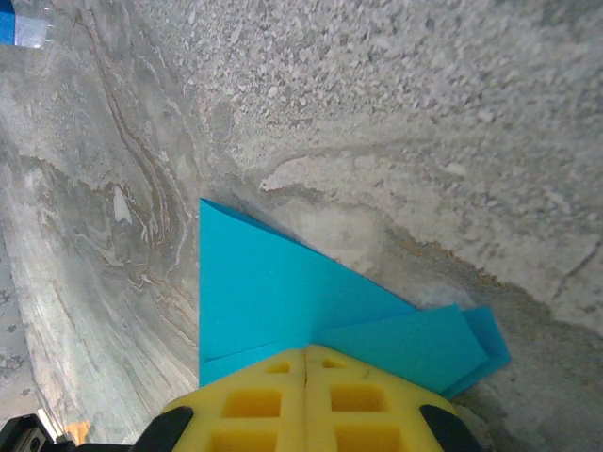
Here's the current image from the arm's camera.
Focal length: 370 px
Question: From where the camera is, is pixel [229, 198] the more distant one compared to pixel [538, 287]?
Options: No | Yes
Answer: Yes

Question: How far back from the lens is pixel [330, 98]?
Options: 3 inches | 5 inches
Answer: 3 inches

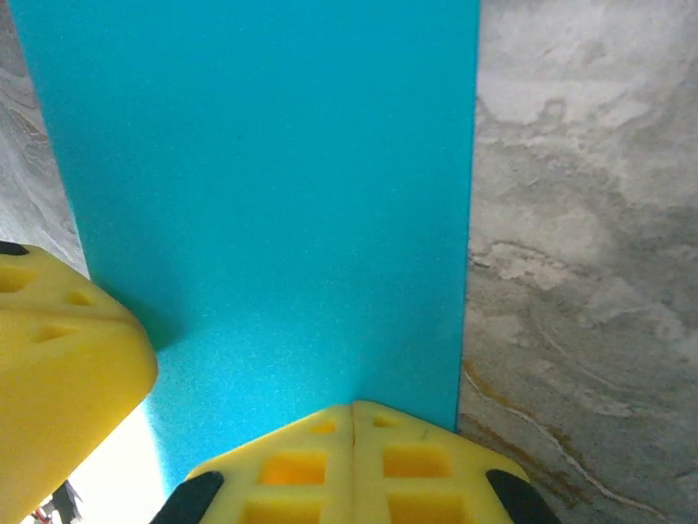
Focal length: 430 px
Question: How far back from the lens is pixel [264, 170]?
Options: 3 inches | 1 inch | 2 inches | 6 inches
Answer: 3 inches

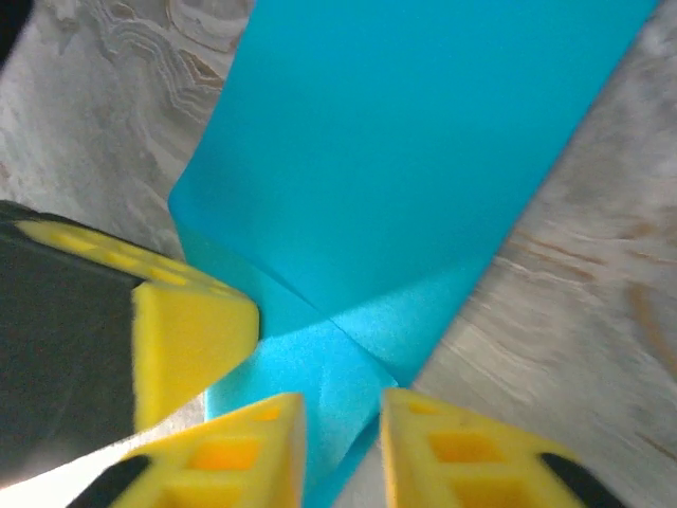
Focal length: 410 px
Question: How far back from the lens is pixel [633, 266]?
Options: 2 inches | 1 inch | 3 inches
Answer: 3 inches

